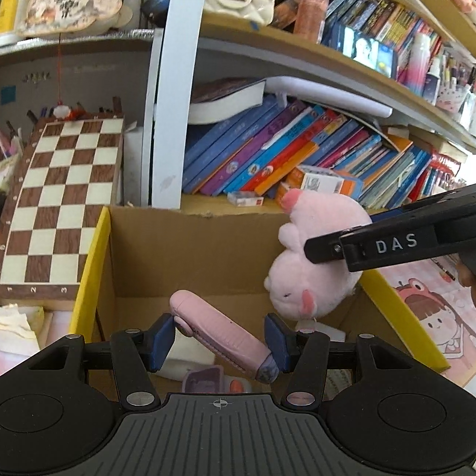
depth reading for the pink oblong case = 13.1 centimetres.
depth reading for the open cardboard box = 28.2 centimetres.
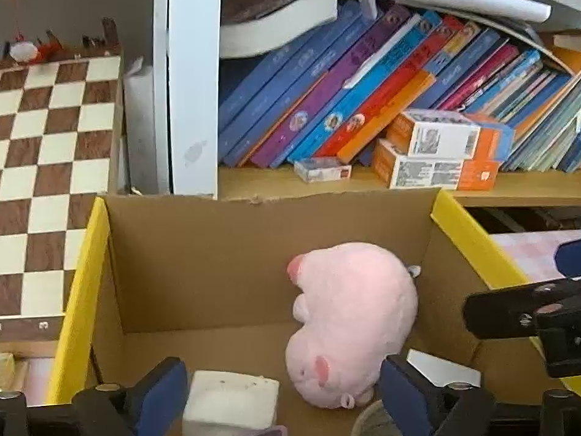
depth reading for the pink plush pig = 26.9 centimetres.
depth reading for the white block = 24.8 centimetres.
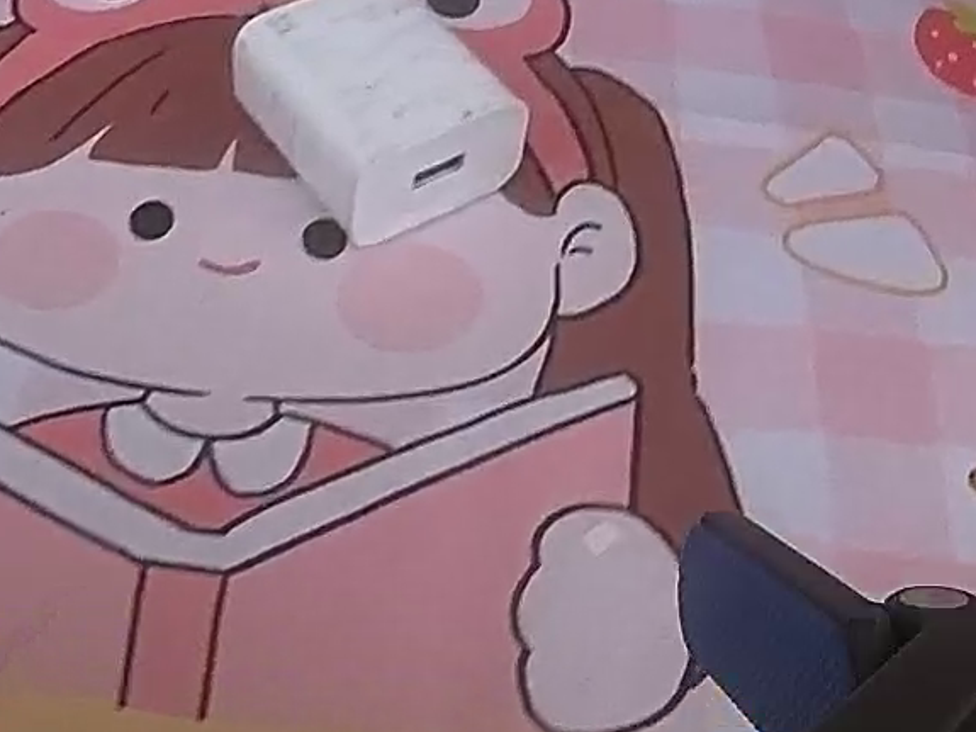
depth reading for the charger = 25.7 centimetres.
